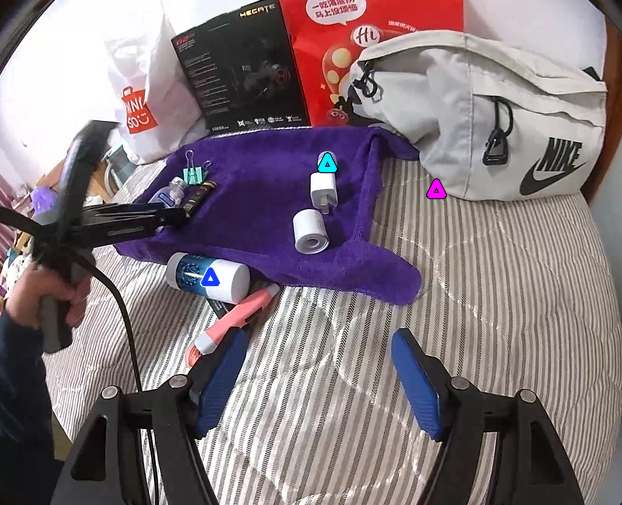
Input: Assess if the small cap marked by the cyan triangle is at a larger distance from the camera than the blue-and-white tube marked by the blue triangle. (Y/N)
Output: Y
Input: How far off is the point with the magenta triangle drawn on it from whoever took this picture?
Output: 26.1 centimeters
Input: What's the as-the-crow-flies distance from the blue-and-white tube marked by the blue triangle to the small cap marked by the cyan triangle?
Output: 18.0 centimeters
